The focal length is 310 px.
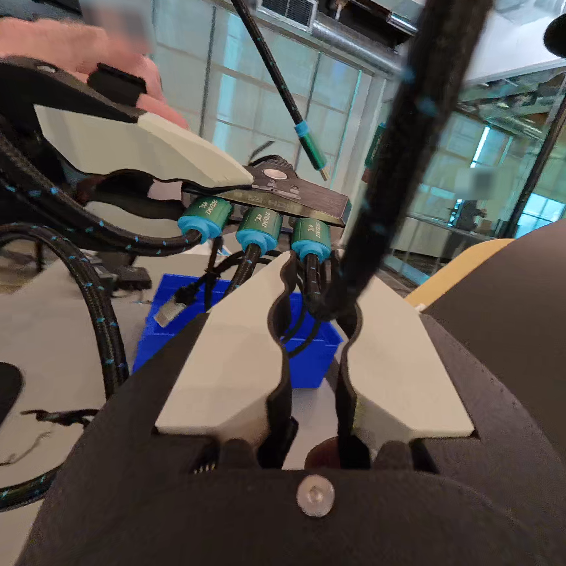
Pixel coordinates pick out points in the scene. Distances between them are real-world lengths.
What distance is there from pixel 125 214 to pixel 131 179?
2.5 centimetres

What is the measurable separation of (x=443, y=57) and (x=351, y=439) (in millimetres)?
190

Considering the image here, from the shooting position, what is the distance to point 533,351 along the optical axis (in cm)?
24.4

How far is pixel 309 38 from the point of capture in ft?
13.711

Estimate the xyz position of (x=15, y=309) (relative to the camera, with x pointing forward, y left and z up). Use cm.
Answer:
(57.6, 44.4, -4.8)

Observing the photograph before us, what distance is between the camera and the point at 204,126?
4727 mm

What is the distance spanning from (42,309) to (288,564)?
0.687 m

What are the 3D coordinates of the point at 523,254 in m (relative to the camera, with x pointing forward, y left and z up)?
(0.323, -0.277, 0.031)

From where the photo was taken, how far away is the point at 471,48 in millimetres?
38

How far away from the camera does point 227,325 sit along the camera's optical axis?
92 millimetres

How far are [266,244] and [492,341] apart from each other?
25.1 centimetres

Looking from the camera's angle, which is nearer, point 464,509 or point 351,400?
point 464,509

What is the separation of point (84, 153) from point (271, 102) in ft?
17.599

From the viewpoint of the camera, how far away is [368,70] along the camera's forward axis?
186.49 inches

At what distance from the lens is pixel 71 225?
10.3 cm

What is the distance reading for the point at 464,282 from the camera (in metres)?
0.334

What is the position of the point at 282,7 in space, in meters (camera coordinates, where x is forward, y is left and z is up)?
(3.601, -0.032, 3.177)

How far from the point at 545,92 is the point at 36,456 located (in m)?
5.494

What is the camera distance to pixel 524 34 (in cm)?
257.2
